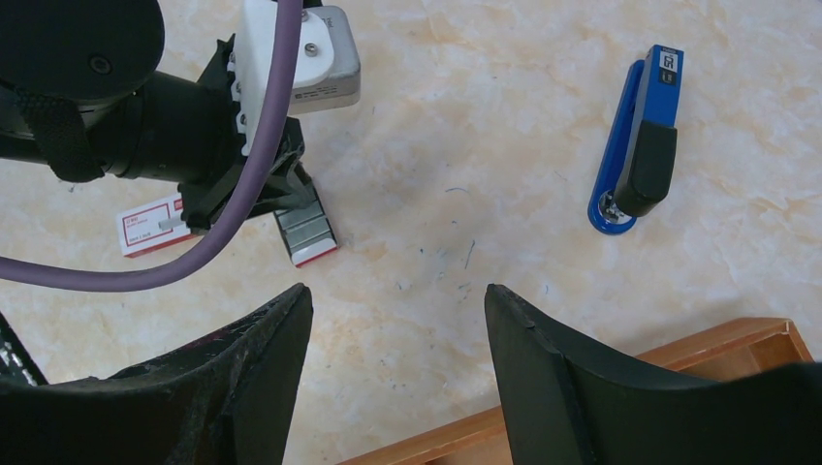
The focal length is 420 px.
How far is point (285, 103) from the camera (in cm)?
12.2
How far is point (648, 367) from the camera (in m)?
0.08
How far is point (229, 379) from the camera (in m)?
0.08
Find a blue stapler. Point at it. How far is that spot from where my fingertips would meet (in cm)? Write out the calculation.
Where the fingertips would meet: at (400, 293), depth ≈ 14.9 cm
Blue stapler: at (632, 184), depth ≈ 27.8 cm
Ahead = object depth - fingertip depth = 27.8 - 14.9 = 12.9 cm
Right of the fingertips ≈ 15.1 cm
Down from the fingertips ≈ -5.4 cm
Total distance = sqrt(ahead^2 + right^2 + down^2) = sqrt(12.9^2 + 15.1^2 + (-5.4)^2) = 20.6 cm
